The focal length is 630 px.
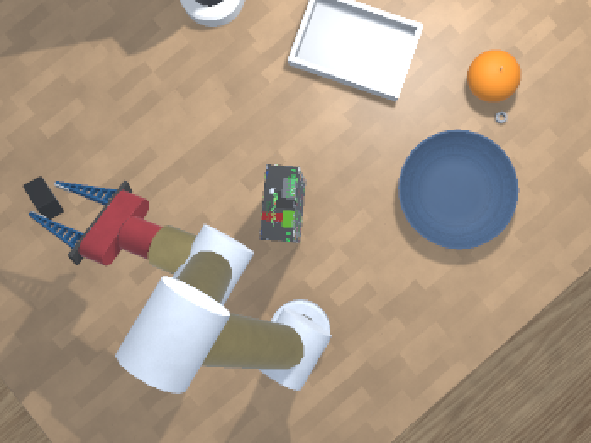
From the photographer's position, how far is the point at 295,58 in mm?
933

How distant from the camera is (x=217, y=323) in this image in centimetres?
53.0

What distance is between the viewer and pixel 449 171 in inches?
36.81

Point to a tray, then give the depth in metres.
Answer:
[354, 44], 0.952 metres

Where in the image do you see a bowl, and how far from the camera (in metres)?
(458, 190), 0.933 metres

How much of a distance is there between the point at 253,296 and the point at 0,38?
0.561 m

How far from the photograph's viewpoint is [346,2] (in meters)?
0.931

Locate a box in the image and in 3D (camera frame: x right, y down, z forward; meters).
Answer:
(283, 203), at (-0.014, -0.023, 0.782)

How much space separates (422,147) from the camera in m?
0.916

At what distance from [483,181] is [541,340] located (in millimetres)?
814

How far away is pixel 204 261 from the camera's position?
2.185ft

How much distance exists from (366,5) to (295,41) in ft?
0.394

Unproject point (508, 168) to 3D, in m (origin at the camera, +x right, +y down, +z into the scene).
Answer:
(0.313, -0.078, 0.904)

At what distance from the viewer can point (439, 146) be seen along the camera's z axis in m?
0.924

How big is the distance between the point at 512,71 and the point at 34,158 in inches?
28.47

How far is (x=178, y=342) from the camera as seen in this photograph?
0.516 m

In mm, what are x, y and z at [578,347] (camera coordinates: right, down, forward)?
(716, 318, 1570)
